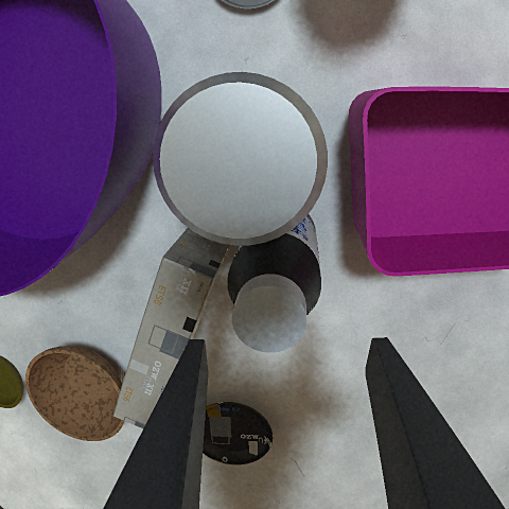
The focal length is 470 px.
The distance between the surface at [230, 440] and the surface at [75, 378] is 135 millimeters.
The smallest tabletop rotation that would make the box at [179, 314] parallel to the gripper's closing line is 68°.
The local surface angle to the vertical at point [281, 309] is 90°.
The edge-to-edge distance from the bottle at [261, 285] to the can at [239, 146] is 8 millimeters.
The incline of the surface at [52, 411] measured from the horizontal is 70°.
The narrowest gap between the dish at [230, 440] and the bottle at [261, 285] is 109 millimeters.
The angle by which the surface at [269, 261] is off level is 69°.
